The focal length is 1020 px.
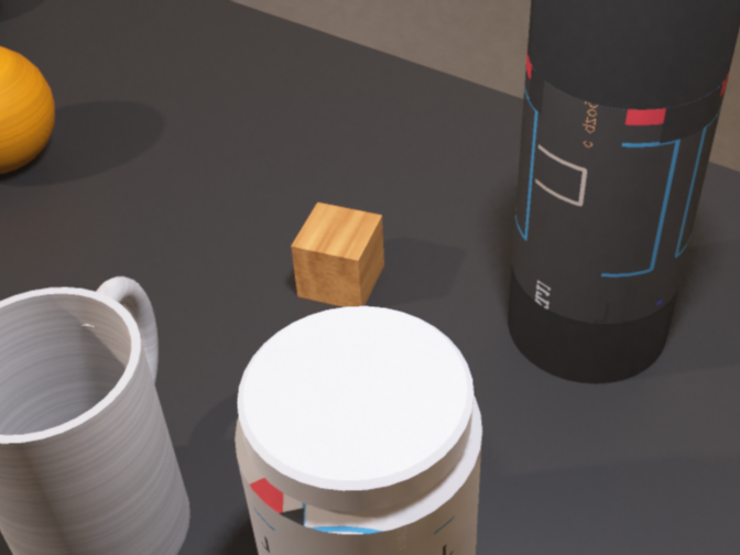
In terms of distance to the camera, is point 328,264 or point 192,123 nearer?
point 328,264

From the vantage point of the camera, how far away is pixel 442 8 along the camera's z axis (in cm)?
230.7

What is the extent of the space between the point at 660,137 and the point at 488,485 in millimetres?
160

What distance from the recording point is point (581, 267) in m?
0.415

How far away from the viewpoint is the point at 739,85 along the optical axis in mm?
2040

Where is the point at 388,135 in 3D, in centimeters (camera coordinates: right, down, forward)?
(1.1, -8.4, 60.5)

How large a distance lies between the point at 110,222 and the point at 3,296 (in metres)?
0.070

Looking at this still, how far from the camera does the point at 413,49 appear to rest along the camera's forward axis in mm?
2187

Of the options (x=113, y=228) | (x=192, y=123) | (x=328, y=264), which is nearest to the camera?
(x=328, y=264)

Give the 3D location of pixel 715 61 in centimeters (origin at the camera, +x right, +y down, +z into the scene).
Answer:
(12.1, -7.6, 35.3)

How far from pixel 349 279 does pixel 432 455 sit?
0.201 meters

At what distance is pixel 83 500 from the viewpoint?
13.85 inches

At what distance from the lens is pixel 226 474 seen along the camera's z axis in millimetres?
436

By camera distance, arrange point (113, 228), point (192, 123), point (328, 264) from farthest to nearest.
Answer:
point (192, 123), point (113, 228), point (328, 264)

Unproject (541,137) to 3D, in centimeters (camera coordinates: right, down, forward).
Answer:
(6.6, -5.4, 39.0)

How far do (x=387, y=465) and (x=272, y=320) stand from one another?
0.703 ft

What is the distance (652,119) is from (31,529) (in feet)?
0.861

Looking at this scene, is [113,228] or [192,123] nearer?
[113,228]

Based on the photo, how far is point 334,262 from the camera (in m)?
0.485

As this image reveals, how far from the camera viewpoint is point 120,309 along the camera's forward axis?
365 millimetres

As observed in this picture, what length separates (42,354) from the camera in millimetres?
392

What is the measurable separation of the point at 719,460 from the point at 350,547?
197 mm
